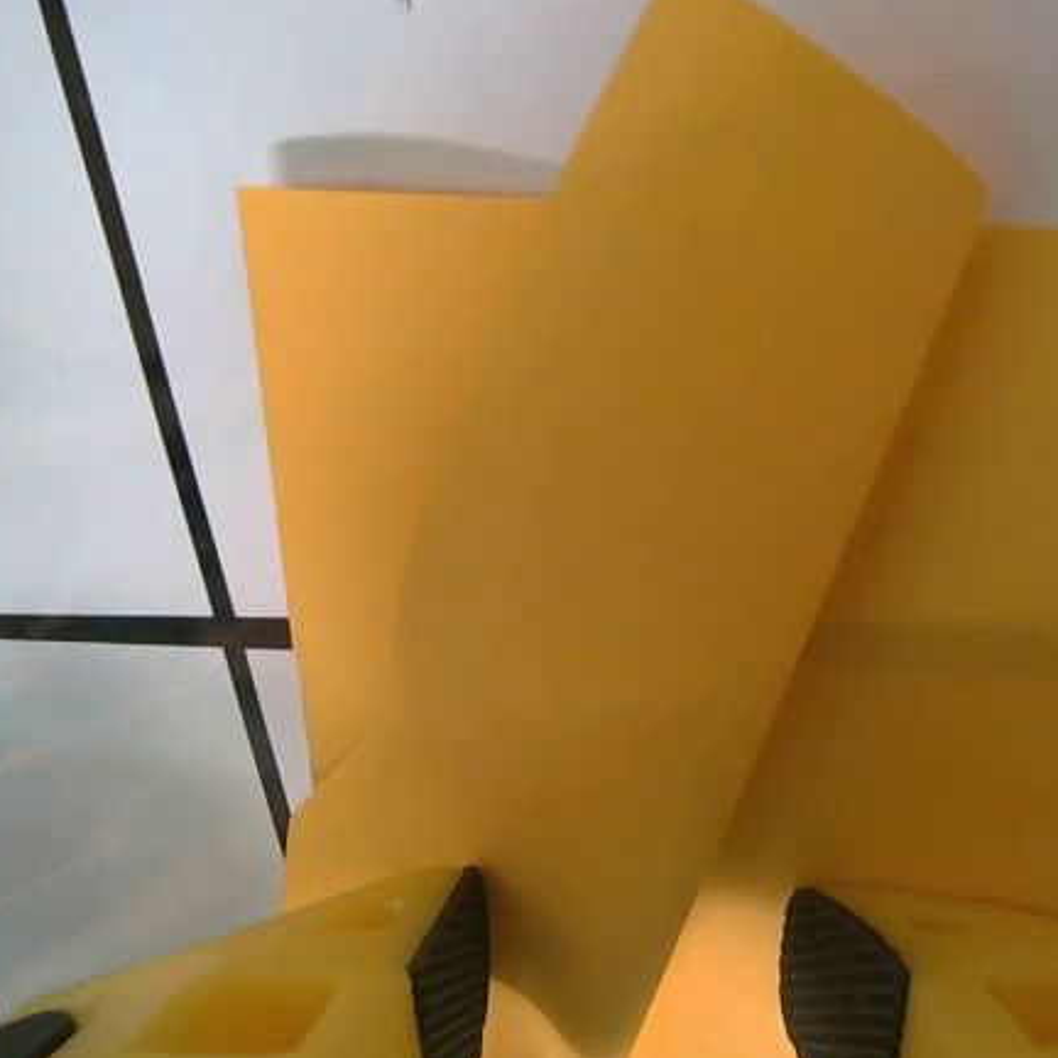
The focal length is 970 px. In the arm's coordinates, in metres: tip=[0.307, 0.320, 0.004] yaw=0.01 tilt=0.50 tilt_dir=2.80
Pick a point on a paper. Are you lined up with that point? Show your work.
Paper: at (1032, 569)
Spot straight below the gripper: (659, 911)
Offset right in the image ~ 0.030 m
Offset up in the image ~ 0.040 m
Image right, in the arm's axes = (cos(yaw), sin(yaw)) = (cos(0.01), sin(0.01)) = (1.000, 0.010)
Image up, in the arm's axes = (-sin(yaw), cos(yaw)) = (-0.010, 1.000)
Move = offset right * image right + offset up * image up = 0.030 * (1.000, 0.010) + 0.040 * (-0.010, 1.000) = (0.030, 0.040) m
Goal = tip + move = (0.307, 0.320) + (0.030, 0.040) = (0.337, 0.360) m
Distance to move = sqrt(0.030**2 + 0.040**2) = 0.050 m
Lined up (within 0.02 m)? 0.050 >= 0.02, so no
